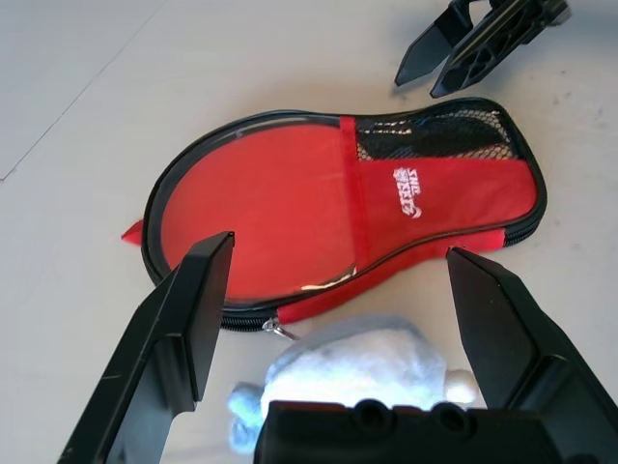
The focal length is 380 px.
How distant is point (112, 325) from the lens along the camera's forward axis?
25.7 centimetres

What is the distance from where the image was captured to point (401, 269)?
24.7 cm

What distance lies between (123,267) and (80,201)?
8.9 cm

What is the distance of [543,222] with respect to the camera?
0.827 feet

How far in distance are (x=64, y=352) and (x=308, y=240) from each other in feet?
0.588

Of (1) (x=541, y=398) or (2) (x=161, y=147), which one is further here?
(2) (x=161, y=147)

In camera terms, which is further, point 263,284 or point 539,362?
point 263,284

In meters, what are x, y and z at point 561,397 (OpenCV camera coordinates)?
(0.051, 0.033, 0.076)

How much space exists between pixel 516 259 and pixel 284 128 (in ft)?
0.641

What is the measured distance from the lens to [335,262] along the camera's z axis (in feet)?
0.801

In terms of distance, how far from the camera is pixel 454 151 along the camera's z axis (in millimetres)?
275

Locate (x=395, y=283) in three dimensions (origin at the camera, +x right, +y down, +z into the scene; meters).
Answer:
(0.055, 0.032, 0.246)

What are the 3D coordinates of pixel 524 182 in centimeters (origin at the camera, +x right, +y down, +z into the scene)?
(14.3, -3.5, 25.1)

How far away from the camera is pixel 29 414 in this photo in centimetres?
23.4

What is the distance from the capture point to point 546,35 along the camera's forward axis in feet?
1.114

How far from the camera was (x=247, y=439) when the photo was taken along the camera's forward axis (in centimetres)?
20.5

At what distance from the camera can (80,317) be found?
0.865 feet

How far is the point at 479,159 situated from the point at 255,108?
201mm

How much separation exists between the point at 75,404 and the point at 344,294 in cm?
17.8

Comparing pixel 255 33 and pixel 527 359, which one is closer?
pixel 527 359

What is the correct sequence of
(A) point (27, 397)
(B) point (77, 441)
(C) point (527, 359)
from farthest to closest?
(A) point (27, 397), (C) point (527, 359), (B) point (77, 441)

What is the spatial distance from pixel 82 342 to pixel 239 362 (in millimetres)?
110

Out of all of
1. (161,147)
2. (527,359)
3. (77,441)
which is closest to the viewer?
(77,441)
